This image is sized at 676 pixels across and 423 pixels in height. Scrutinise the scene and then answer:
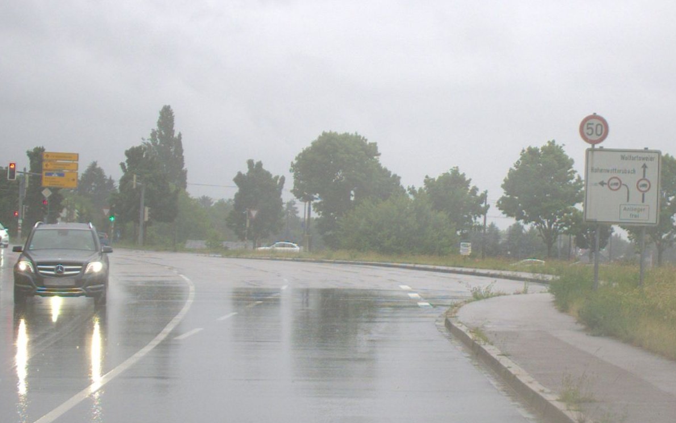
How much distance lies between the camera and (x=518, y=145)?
3933cm

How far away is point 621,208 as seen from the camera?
39042 mm

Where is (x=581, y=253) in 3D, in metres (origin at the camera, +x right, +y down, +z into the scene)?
(4.88, 0.83, 39.04)

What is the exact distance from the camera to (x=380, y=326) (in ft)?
129

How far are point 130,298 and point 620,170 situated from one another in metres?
10.7

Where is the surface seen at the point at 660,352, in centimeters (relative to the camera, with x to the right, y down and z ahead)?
(391, 169, 2352)

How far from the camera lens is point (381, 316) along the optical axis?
3931 cm

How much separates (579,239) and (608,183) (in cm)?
126

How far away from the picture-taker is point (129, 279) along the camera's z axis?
39.4 m

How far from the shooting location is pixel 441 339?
128 feet

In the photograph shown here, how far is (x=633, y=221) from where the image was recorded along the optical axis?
38963mm

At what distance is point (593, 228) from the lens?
39.1 m

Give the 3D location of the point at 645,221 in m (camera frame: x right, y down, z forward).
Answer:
(6.16, 0.20, 38.92)

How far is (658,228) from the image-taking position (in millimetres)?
38895
